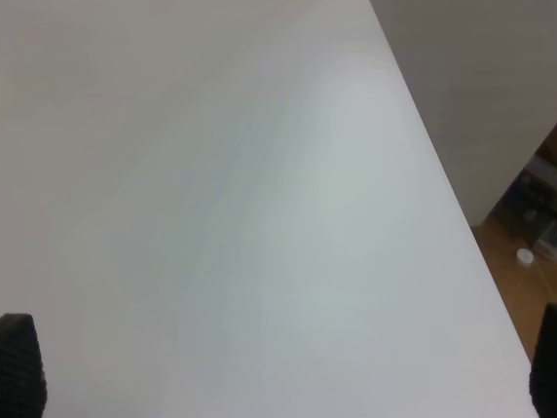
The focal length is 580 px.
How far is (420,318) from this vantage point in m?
0.32

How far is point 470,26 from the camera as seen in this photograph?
0.75 meters

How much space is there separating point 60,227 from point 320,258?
15.4 cm

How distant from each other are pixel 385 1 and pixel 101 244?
512 mm

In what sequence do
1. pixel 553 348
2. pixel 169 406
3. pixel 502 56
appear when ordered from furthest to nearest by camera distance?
pixel 502 56 > pixel 169 406 > pixel 553 348

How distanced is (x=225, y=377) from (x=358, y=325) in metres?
0.08

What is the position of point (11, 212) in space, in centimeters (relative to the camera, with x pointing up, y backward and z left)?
(-0.2, -35.3, 16.0)

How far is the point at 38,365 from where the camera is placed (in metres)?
0.12

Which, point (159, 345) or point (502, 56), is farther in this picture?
point (502, 56)

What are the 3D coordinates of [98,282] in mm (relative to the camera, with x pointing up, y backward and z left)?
(-40, -323, 99)

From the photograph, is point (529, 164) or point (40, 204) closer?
point (40, 204)

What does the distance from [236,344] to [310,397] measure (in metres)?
0.05

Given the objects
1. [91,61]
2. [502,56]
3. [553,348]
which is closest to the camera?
[553,348]

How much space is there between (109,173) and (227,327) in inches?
5.37

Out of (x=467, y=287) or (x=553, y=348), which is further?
(x=467, y=287)

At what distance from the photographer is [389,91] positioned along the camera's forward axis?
442 millimetres

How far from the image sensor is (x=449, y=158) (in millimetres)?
945

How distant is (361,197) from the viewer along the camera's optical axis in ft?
1.23

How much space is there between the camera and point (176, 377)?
0.29m

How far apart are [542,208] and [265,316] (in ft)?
3.05

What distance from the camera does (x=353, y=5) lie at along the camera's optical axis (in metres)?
0.52

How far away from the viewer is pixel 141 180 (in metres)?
0.38

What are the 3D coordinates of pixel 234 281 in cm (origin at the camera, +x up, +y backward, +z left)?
(-4.1, -32.8, 2.5)
